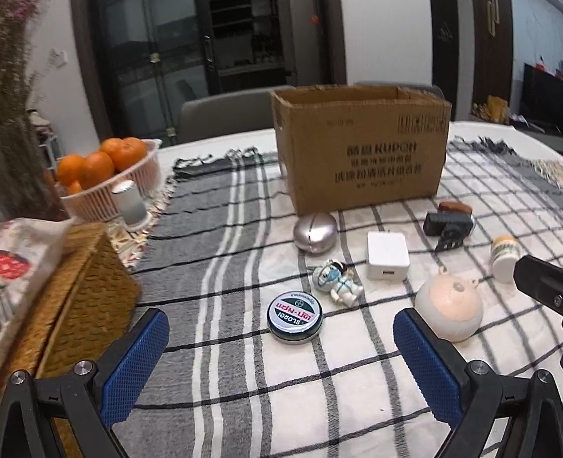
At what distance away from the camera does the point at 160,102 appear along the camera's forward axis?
1.446 metres

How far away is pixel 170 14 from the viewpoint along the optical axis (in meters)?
1.111

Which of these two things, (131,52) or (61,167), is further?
(131,52)

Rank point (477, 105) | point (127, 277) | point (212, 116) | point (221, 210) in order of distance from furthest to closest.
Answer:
point (477, 105) → point (212, 116) → point (221, 210) → point (127, 277)

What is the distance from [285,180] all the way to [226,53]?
3.486 metres

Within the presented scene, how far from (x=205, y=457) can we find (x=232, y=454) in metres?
0.022

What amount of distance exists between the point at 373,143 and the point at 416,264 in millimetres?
153

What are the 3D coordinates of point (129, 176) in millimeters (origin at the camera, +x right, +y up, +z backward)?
(-262, 92, -413)

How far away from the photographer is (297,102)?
40.0 centimetres

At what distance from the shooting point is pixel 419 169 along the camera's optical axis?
0.344 m

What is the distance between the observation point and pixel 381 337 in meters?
0.215

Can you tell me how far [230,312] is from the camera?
255mm

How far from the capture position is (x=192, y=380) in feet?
0.648

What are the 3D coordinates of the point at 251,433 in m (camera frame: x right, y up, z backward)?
(-0.022, -0.151, -0.160)

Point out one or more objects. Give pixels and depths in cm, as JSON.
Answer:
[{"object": "pink bear-shaped lamp", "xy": [449, 307], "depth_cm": 19.3}, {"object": "small white jar", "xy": [505, 257], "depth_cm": 21.9}, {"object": "round tin", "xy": [294, 316], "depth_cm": 22.5}, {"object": "open cardboard box", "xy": [362, 149], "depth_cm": 31.4}, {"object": "wicker tissue box", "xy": [76, 308], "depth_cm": 16.8}, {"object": "silver egg-shaped case", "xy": [315, 232], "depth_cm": 30.3}]

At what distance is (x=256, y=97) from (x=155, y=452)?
79.2cm

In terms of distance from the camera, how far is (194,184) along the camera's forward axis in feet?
1.606

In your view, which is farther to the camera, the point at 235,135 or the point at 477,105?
the point at 477,105
